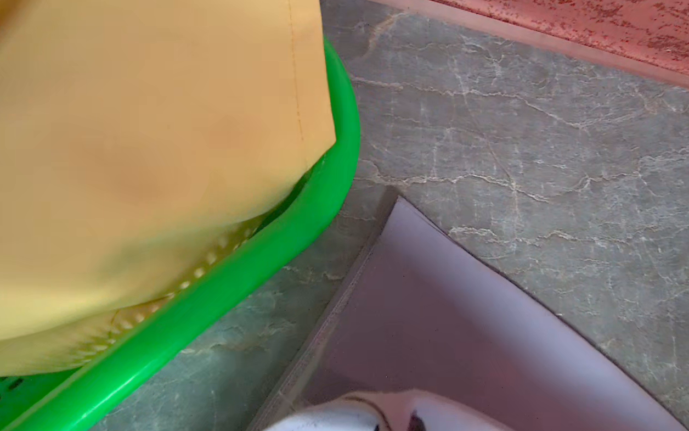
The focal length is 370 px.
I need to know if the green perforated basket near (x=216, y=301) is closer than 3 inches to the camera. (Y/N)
N.

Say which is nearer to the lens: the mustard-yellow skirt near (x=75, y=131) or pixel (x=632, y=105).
The mustard-yellow skirt near (x=75, y=131).

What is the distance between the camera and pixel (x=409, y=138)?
Approximately 11.0 inches.

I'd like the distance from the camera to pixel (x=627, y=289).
Approximately 10.5 inches.

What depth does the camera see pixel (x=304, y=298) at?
Approximately 9.8 inches.

